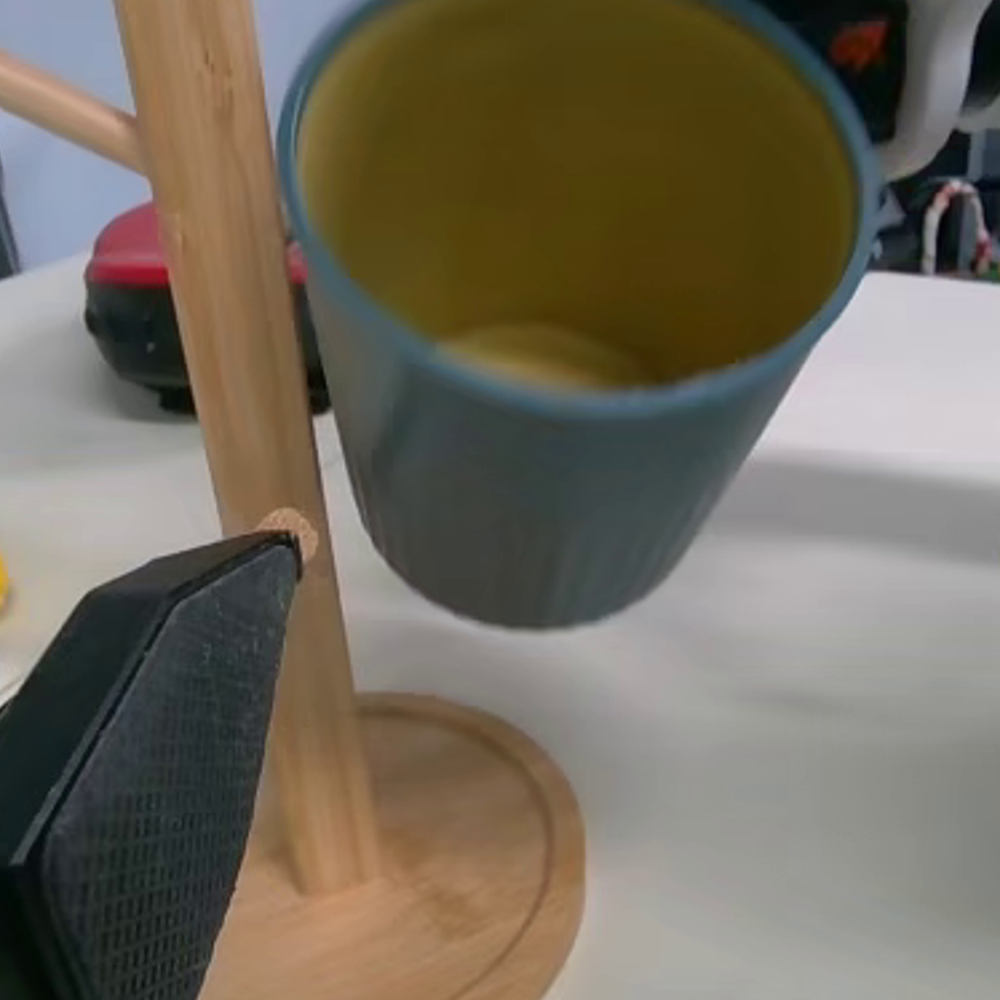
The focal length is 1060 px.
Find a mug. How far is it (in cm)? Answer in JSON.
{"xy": [602, 332], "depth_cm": 22.1}
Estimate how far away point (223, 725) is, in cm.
8.1
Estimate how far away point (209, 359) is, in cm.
18.5
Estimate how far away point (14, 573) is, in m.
0.416
